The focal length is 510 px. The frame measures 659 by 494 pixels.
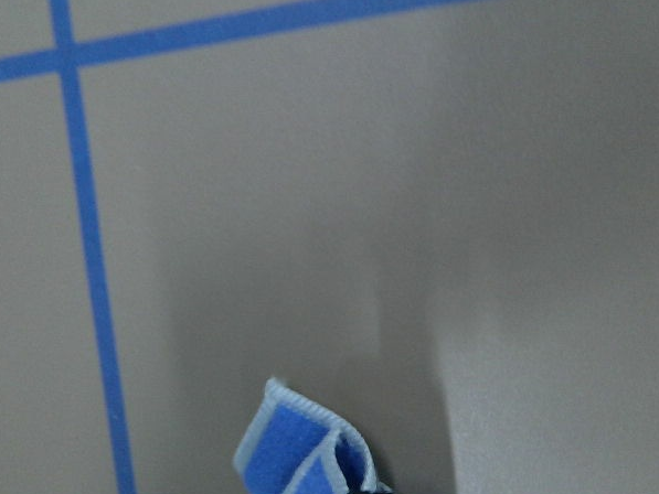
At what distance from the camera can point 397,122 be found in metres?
0.179

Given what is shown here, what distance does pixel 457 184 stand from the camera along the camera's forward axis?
6.99 inches

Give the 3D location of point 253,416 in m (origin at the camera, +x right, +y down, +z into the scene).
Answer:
(-0.031, 0.070, 0.211)

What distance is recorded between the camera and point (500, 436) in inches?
7.34

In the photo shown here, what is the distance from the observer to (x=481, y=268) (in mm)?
180

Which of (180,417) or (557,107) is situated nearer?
(557,107)

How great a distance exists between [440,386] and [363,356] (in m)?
0.030

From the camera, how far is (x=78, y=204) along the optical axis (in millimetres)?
217

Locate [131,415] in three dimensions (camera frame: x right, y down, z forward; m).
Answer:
(-0.087, 0.075, 0.226)

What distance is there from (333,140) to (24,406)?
0.193 metres

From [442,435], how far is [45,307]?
0.179m

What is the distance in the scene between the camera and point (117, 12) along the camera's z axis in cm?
19.9

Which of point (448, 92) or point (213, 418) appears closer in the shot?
point (448, 92)

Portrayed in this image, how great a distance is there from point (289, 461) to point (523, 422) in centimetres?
9.0

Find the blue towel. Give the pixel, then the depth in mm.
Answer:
(295, 458), 202 mm

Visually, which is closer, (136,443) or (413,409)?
(413,409)

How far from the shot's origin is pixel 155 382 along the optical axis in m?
0.221

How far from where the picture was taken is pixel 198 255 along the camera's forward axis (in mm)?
207
